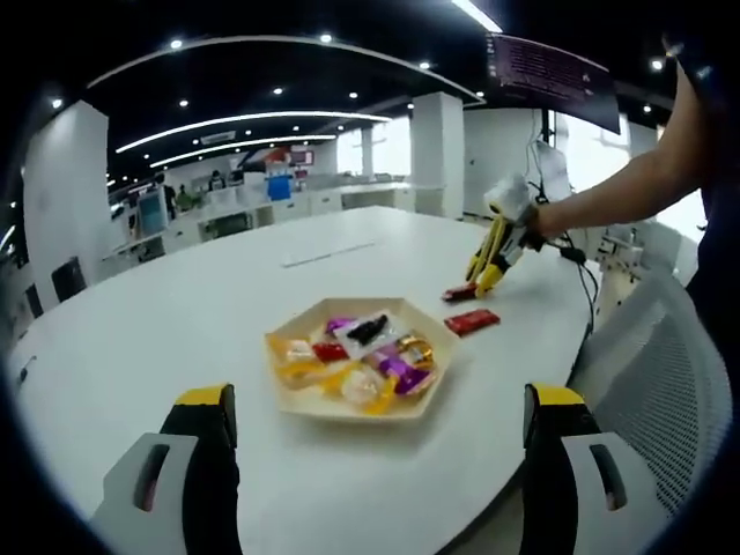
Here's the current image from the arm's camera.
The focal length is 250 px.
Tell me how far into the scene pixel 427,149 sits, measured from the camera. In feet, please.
13.3
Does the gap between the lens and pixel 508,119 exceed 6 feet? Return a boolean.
true
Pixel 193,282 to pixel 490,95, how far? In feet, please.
16.9
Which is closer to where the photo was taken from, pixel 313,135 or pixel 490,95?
pixel 490,95
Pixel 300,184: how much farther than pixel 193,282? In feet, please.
11.7
